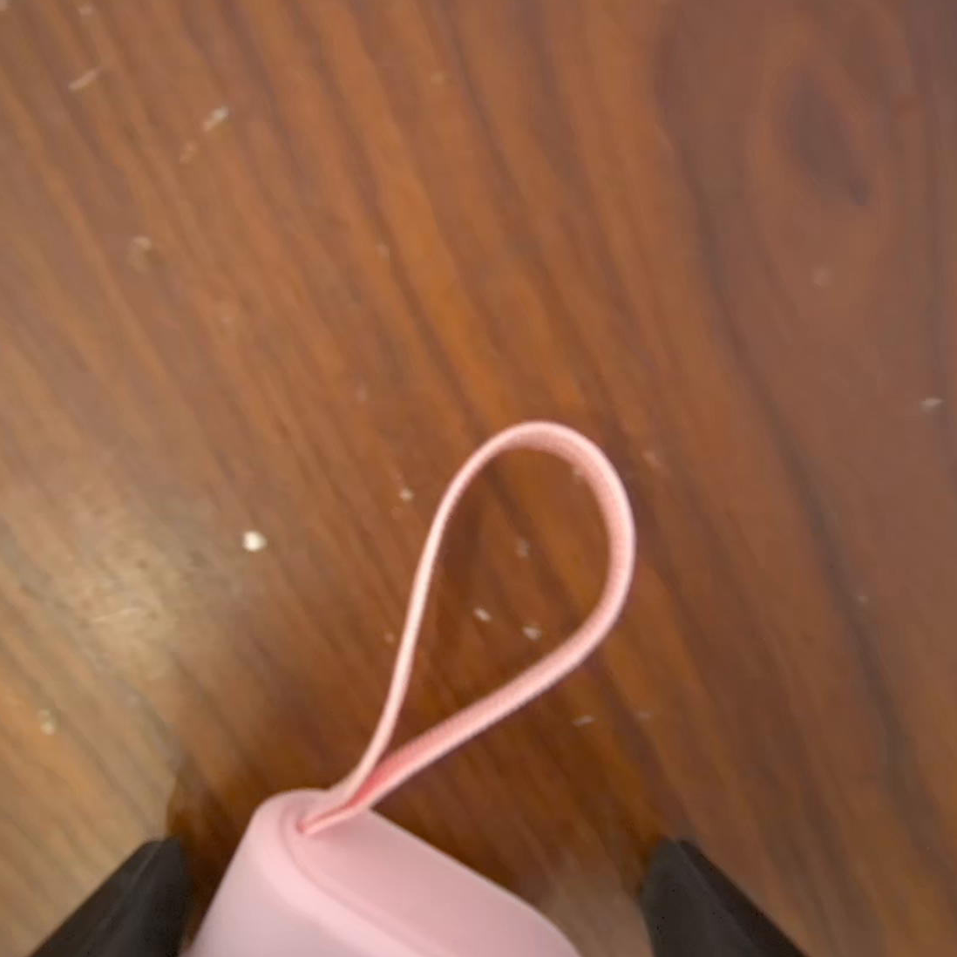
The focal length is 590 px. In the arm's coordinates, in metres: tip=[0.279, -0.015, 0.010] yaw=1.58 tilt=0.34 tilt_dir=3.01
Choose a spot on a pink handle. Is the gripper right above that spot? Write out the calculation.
Pink handle: pixel (376, 777)
Where the gripper would land: (404, 850)
Gap right in the image ≈ -0.004 m
Gap up in the image ≈ 0.014 m
Image right, in the arm's axes = (cos(yaw), sin(yaw)) = (cos(1.58), sin(1.58)) = (-0.009, 1.000)
Image up, in the arm's axes = (-sin(yaw), cos(yaw)) = (-1.000, -0.009)
Move = gap right × image right + gap up × image up = -0.004 × (-0.009, 1.000) + 0.014 × (-1.000, -0.009) = (-0.014, -0.004) m
Target = tip + move = (0.279, -0.015) + (-0.014, -0.004) = (0.265, -0.019) m
Distance to move = √((-0.014)² + (-0.004)²) = 0.015 m
Lined up (within 0.02 m)? 0.015 < 0.02, so yes
